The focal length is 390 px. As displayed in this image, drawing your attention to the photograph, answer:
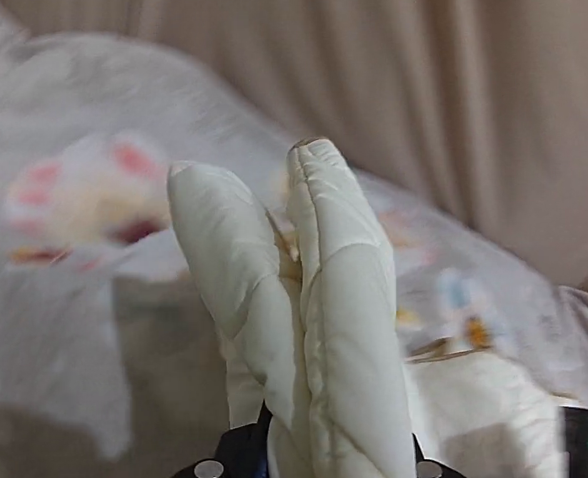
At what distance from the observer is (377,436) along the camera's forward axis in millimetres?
68

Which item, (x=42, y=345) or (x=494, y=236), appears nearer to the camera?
(x=42, y=345)

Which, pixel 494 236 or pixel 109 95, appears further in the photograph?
pixel 494 236

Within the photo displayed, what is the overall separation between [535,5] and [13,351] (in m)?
0.632

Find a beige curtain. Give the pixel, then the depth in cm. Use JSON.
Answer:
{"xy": [445, 46], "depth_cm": 42.3}

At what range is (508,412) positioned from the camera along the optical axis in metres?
0.162

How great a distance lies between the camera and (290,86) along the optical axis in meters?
0.508

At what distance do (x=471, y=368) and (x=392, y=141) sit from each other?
1.377 ft

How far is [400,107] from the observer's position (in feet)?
1.643

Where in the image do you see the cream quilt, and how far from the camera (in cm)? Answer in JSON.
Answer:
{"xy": [350, 359], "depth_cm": 7.9}

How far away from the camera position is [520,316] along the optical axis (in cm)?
58.2

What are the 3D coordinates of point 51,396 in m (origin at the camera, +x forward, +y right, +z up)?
(0.201, -0.162, -0.095)

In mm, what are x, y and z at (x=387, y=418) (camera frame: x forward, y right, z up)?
(71, 19, -36)

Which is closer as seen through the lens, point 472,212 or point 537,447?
point 537,447

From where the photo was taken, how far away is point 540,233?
2.053 ft

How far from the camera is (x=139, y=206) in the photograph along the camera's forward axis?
1.194 feet

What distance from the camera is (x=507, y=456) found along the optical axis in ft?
0.484

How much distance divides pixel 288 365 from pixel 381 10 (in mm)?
458

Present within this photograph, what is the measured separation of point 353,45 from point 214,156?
22.6 cm
